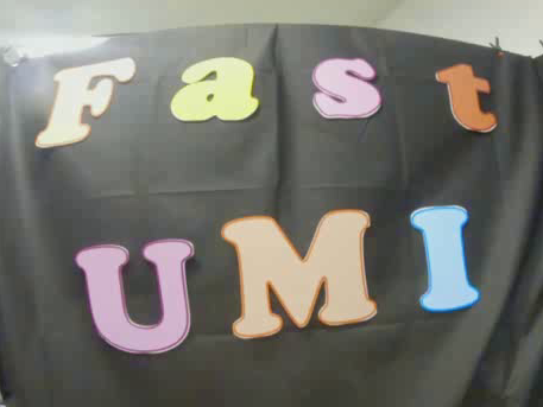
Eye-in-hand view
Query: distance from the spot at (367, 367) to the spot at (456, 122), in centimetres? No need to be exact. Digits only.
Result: 87
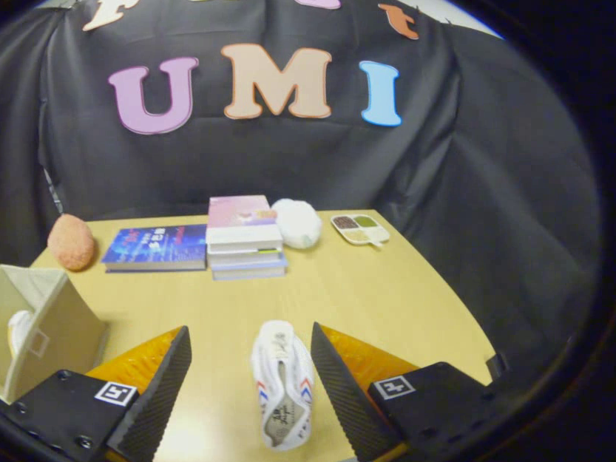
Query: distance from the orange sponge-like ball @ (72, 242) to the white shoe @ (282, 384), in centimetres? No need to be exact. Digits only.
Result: 60
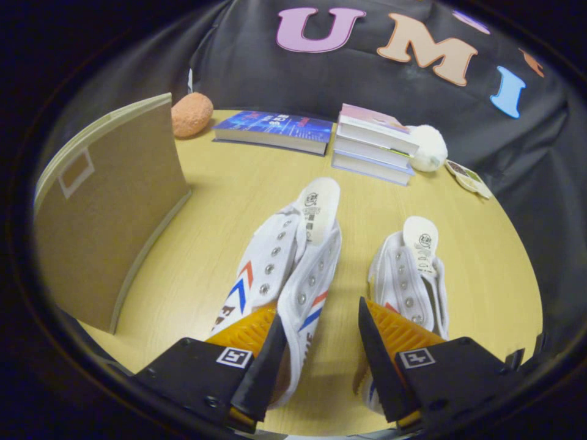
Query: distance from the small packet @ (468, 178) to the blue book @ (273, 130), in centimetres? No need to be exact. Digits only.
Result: 60
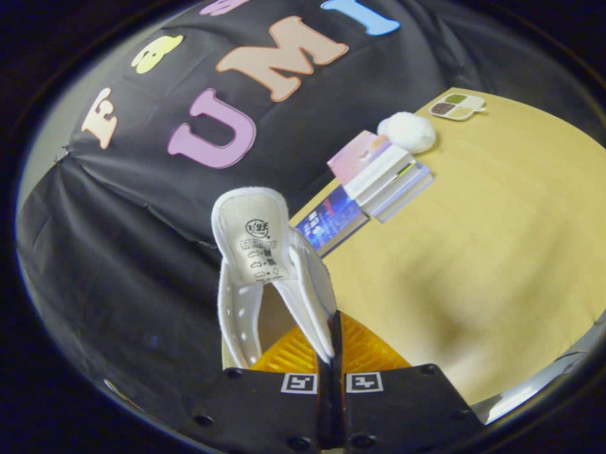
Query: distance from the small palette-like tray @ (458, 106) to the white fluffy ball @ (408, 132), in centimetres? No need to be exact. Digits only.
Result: 28
